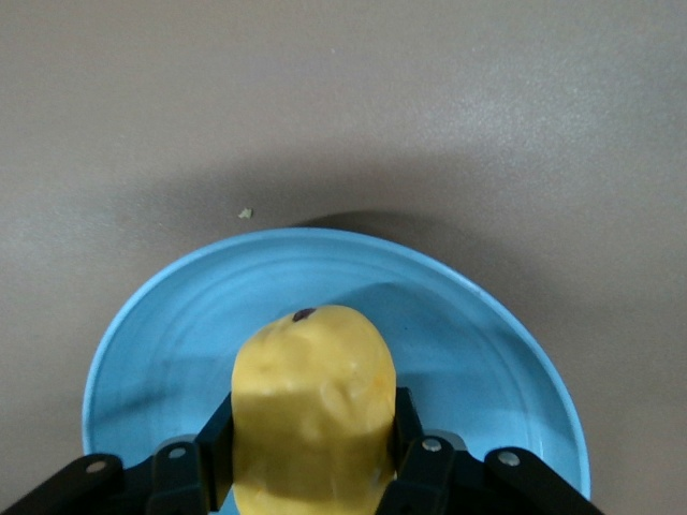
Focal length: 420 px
I want to know how far the point at (44, 334) is from the camera.
A. 9.2 cm
B. 13.5 cm
C. 19.9 cm
C
How long would a straight line from the small crumb at (245, 214) to the plate at (483, 355) be?
A. 3.1 cm
B. 5.8 cm
C. 10.9 cm
C
Which would the camera see as farther away: the small crumb at (245, 214) or the yellow potato at (313, 397)?
A. the small crumb
B. the yellow potato
A
Camera-to-plate at (483, 355) range?
A. 26.9 cm
B. 15.7 cm
C. 9.2 cm
D. 45.9 cm
B
What's the 3D distance the point at (44, 334) to the yellow potato at (313, 397)?
A. 15.5 cm
B. 24.2 cm
A
